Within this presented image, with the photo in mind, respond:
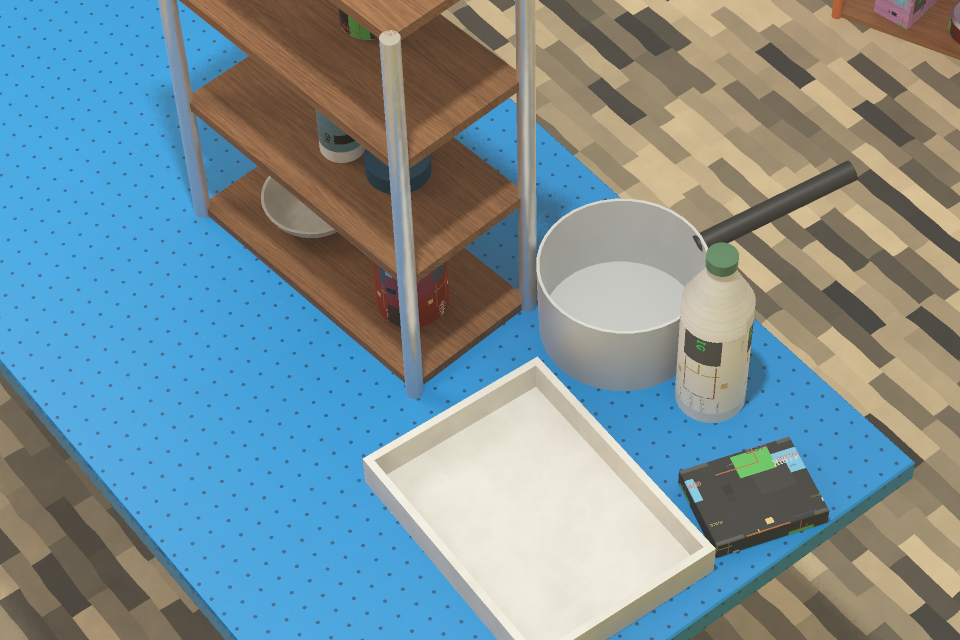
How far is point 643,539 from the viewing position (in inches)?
89.69

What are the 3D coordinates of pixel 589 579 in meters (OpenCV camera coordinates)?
(0.101, 0.240, 2.252)

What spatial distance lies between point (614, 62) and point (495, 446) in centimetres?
137.9

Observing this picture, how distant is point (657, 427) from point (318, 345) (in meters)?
0.35

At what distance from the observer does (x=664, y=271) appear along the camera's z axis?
2476 mm

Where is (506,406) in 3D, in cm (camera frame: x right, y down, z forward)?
(2.6, 8.4, 237.7)

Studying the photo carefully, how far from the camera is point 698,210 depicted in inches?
135.25

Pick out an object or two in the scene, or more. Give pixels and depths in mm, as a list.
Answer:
- pot (636, 281): 2469 mm
- tray (538, 513): 2299 mm

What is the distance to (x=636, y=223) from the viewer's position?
243.9 cm

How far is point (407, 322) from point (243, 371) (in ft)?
0.69

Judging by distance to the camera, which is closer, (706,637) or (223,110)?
(223,110)

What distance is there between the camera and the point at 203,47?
8.838ft

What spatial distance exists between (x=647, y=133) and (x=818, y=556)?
750 mm

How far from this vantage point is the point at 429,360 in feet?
7.88

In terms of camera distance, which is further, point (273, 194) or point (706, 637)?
point (706, 637)

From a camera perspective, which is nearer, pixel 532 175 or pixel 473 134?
pixel 532 175

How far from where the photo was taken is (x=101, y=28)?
8.910 feet

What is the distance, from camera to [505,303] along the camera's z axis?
244.6 centimetres
